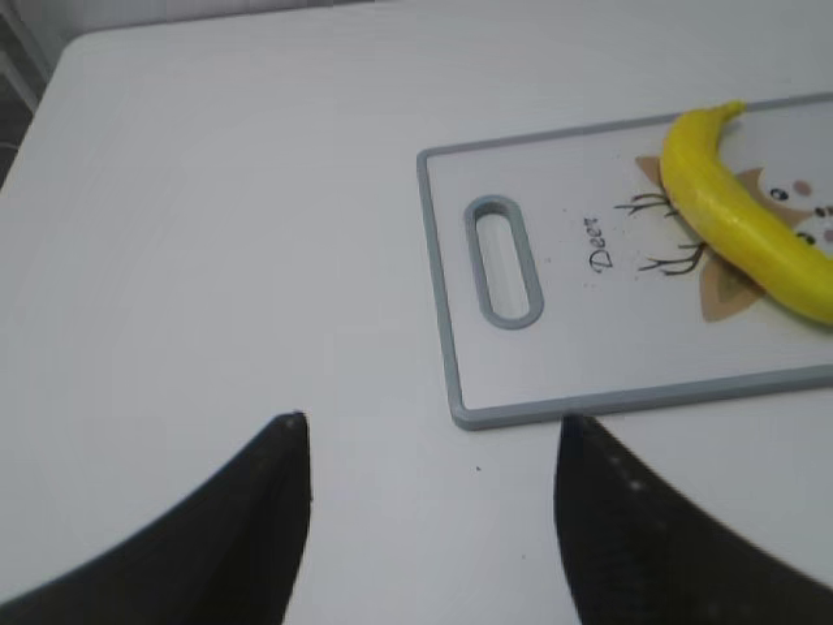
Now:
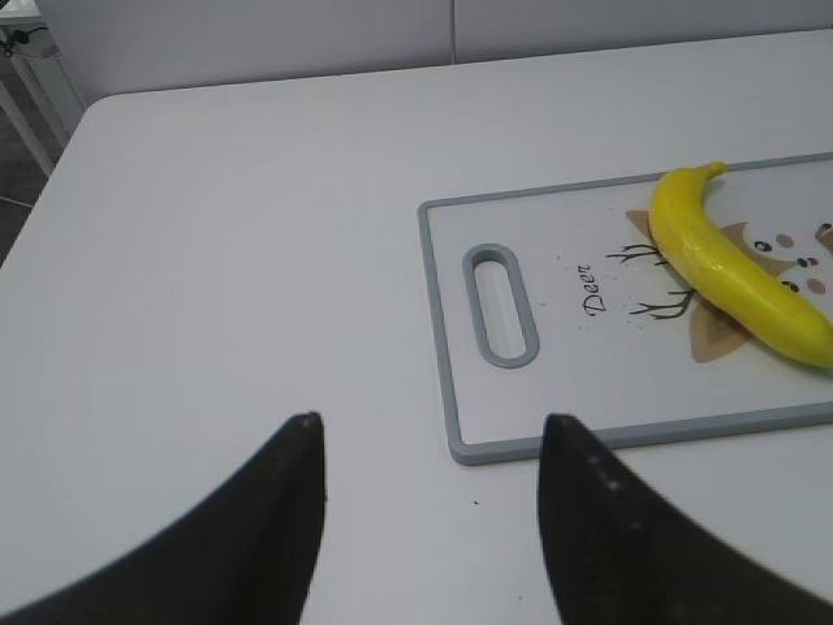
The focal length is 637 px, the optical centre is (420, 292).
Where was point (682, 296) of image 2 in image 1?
[693, 250]
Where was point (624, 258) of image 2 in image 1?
[632, 209]
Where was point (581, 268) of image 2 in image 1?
[587, 221]
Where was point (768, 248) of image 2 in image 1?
[784, 196]
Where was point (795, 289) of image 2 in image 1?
[811, 242]
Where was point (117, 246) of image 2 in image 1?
[102, 201]
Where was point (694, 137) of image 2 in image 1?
[709, 73]
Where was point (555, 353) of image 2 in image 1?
[559, 312]
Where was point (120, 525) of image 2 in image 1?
[120, 494]
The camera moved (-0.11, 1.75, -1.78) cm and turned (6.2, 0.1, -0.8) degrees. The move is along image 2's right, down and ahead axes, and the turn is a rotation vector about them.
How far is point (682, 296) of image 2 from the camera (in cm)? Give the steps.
In image 1: (693, 250)
Lens distortion: small
Corrected for the turn = (693, 250) rotated by (-6.2, -0.1, 0.8) degrees = (692, 323)
Disparity in y = 323 - 296 = 27 px
Pixels from centre = 323 - 292 = 31 px
Depth = (focal length * move down - pixels from centre * move ahead) / disparity = (637 * 1.75 - 31 * (-1.78)) / 27 = (1114.75 - (-55.18)) / 27 = 1169.93 / 27 = 43.3 cm
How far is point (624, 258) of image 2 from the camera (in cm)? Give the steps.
In image 1: (632, 209)
Lens distortion: small
Corrected for the turn = (632, 209) rotated by (-6.2, -0.1, 0.8) degrees = (630, 281)
Disparity in y = 281 - 258 = 23 px
Pixels from centre = 281 - 292 = -11 px
Depth = (focal length * move down - pixels from centre * move ahead) / disparity = (637 * 1.75 - (-11) * (-1.78)) / 23 = (1114.75 - 19.58) / 23 = 1095.17 / 23 = 47.6 cm
